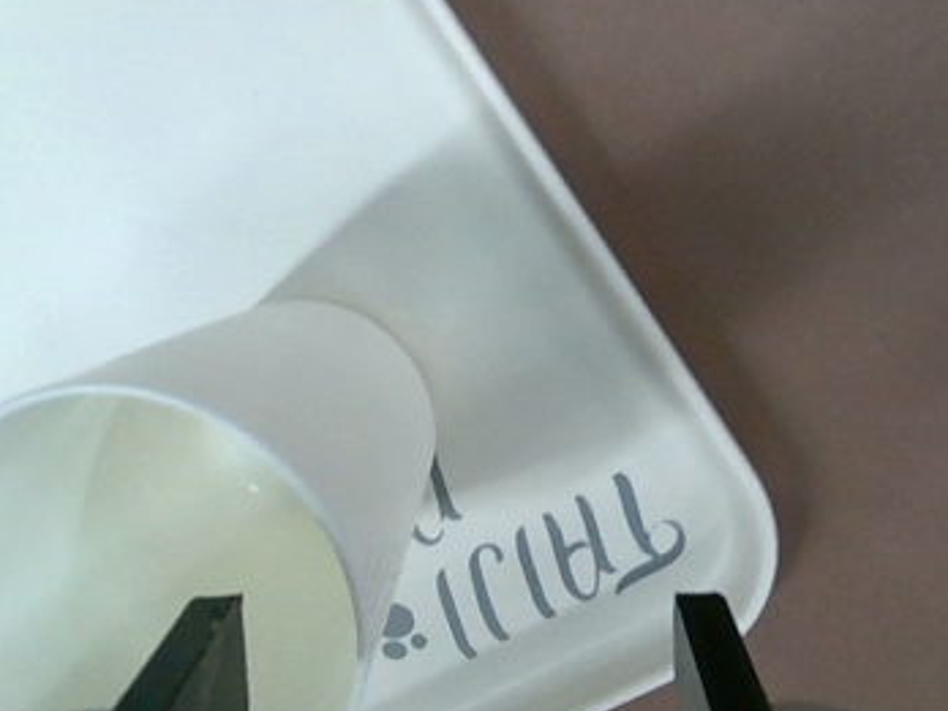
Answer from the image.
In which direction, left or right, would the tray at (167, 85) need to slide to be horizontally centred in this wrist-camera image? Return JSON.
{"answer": "right"}
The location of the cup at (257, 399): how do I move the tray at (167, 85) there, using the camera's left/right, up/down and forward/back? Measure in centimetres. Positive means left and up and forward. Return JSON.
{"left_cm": -3.6, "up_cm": -5.9, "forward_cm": -6.3}
